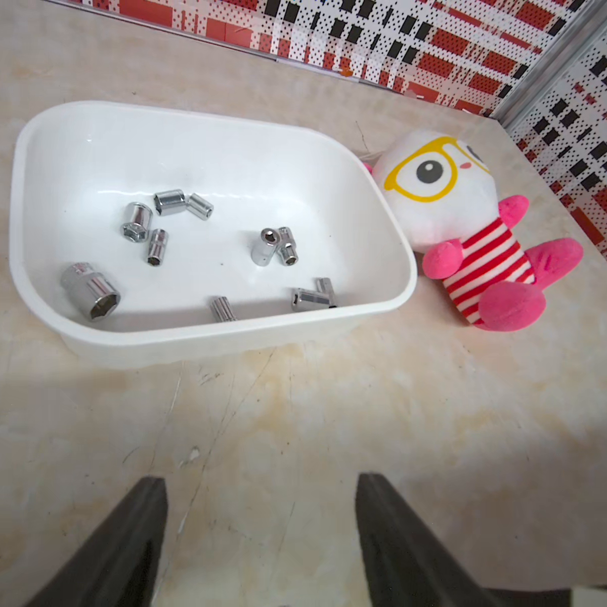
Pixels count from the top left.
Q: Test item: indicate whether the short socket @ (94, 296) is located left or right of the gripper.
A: left
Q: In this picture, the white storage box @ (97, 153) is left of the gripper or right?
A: left
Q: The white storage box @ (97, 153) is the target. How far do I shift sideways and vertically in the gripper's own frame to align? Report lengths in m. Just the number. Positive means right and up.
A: [-0.114, 0.066]
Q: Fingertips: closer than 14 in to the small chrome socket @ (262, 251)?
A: Yes
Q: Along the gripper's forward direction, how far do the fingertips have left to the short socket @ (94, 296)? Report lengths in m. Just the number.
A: 0.120
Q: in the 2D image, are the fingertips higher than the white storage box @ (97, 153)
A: No
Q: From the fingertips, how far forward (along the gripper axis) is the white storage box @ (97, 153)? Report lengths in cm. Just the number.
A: 19.7
